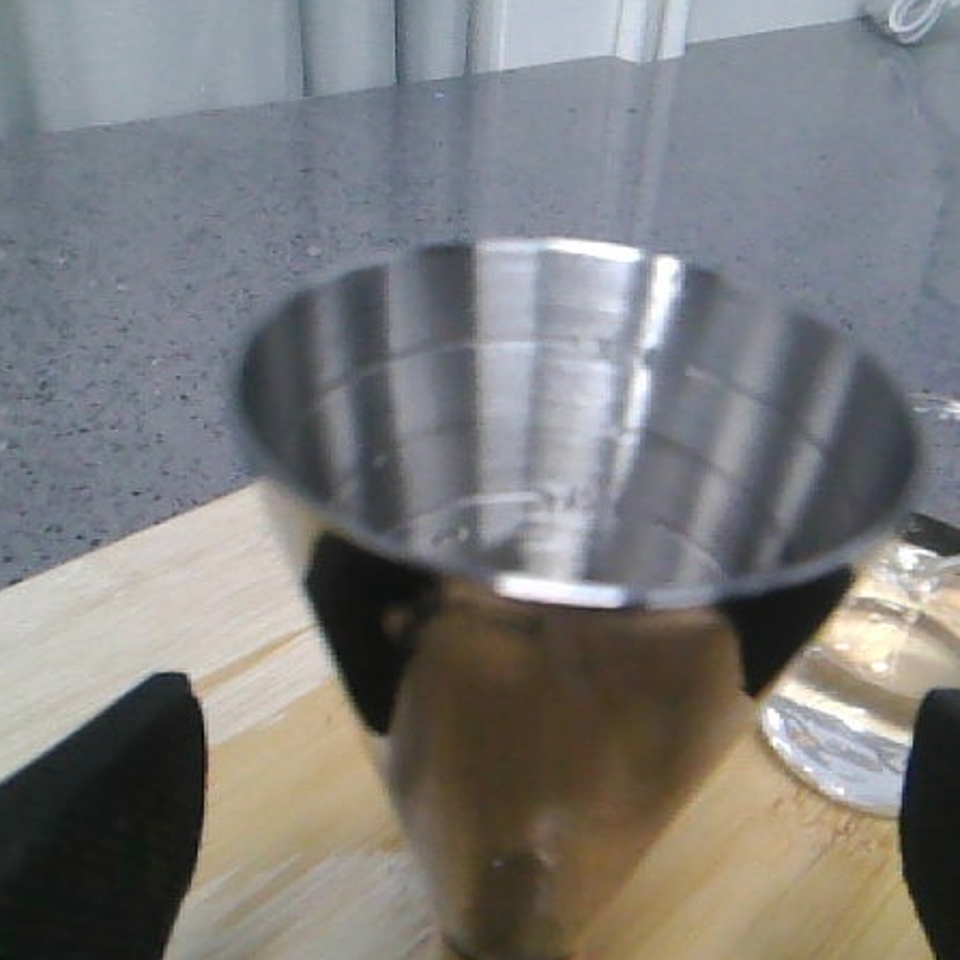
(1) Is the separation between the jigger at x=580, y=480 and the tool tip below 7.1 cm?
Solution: yes
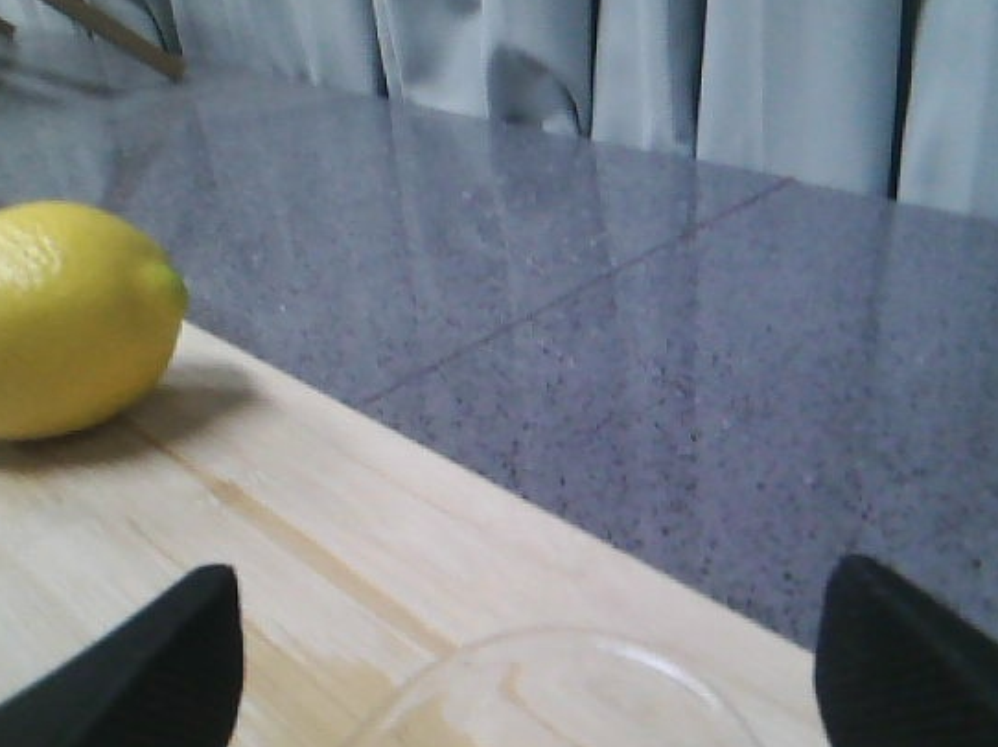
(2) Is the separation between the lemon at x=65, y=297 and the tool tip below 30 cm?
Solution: yes
